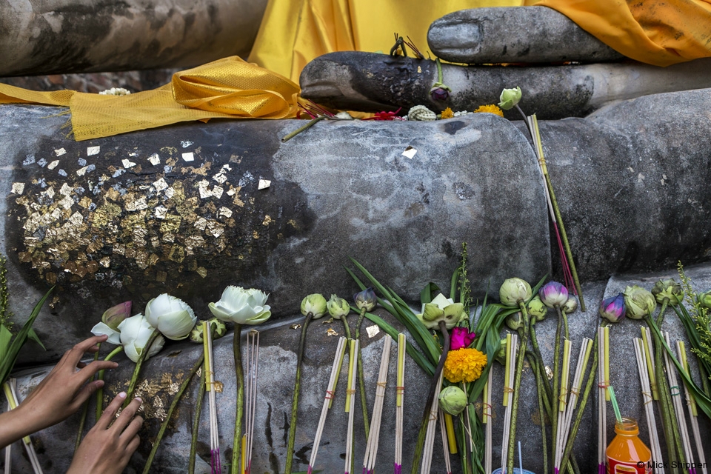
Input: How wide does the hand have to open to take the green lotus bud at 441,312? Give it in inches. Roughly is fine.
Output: 3
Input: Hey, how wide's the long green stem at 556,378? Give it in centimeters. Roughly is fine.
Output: 1
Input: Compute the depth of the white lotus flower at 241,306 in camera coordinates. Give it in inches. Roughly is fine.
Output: 51
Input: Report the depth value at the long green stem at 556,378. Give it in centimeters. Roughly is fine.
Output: 131
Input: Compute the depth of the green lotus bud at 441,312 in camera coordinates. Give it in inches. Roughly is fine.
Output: 52
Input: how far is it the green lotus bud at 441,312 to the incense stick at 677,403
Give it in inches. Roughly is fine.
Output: 16
